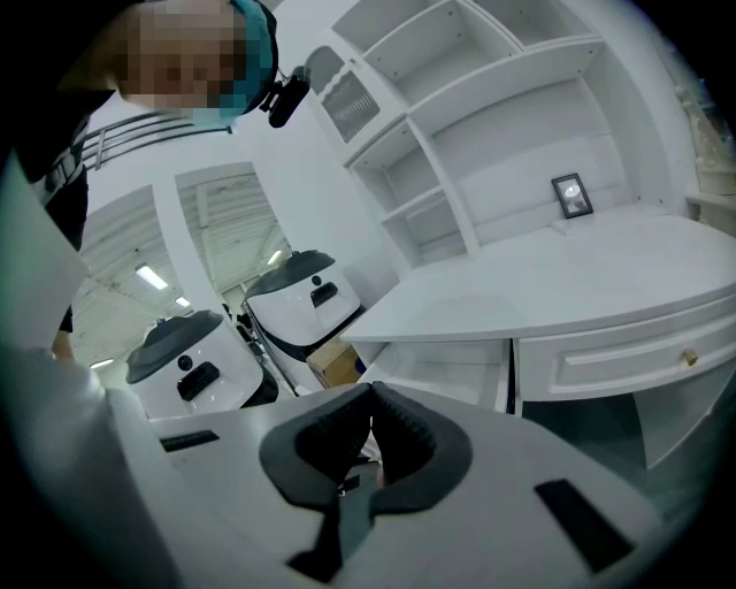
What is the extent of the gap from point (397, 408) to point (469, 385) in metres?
0.387

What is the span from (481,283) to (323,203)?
1137 mm

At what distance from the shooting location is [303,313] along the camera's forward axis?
77.7 cm

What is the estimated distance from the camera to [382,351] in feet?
1.713

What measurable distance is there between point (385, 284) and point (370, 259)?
19.0 centimetres

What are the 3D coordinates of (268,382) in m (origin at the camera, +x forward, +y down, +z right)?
(0.683, 0.398, -0.467)

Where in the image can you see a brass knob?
(688,358)

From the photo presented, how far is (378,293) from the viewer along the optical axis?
1188 millimetres

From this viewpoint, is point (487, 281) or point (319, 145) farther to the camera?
point (319, 145)

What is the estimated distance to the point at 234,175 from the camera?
141.0 cm

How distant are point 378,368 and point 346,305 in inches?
21.16

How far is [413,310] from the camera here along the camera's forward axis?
418 mm

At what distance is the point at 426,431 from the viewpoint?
6.2cm

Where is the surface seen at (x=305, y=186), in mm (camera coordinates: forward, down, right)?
(1141, -818, -491)

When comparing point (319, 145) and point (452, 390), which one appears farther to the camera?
point (319, 145)

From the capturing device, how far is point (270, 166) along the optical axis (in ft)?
4.105

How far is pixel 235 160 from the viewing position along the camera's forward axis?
1266mm

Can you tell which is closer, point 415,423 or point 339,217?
point 415,423
